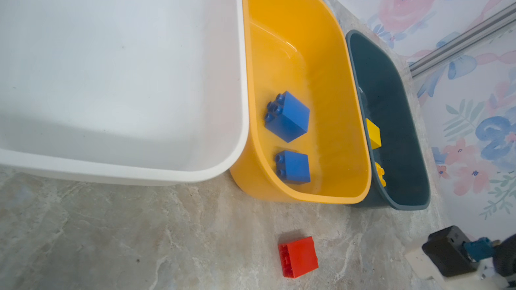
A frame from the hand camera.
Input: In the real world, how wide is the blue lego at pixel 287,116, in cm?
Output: Probably around 5.2 centimeters.
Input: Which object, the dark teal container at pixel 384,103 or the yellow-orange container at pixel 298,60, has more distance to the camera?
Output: The dark teal container is more distant.
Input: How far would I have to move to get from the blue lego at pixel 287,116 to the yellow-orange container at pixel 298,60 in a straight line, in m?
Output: Around 0.138 meters.
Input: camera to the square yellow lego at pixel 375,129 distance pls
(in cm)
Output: That's 35.1 centimeters.
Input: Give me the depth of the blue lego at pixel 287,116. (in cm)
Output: The depth is 23.8 centimeters.
